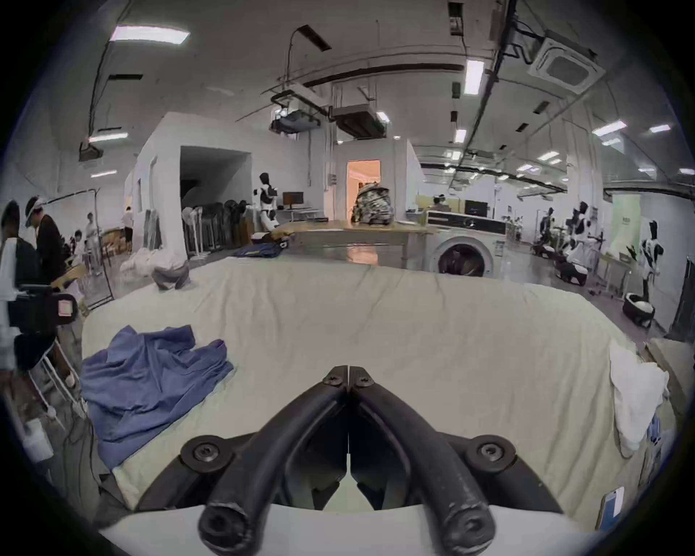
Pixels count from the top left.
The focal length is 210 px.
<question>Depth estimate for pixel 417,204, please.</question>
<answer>688.0 centimetres, roughly.</answer>
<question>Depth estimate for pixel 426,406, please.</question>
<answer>27.4 centimetres, roughly.</answer>
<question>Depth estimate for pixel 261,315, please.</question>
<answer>52.3 centimetres, roughly.</answer>
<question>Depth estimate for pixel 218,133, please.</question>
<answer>323.9 centimetres, roughly.</answer>
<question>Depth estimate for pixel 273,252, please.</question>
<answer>107.8 centimetres, roughly.</answer>
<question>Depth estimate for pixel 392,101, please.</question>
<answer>554.4 centimetres, roughly.</answer>
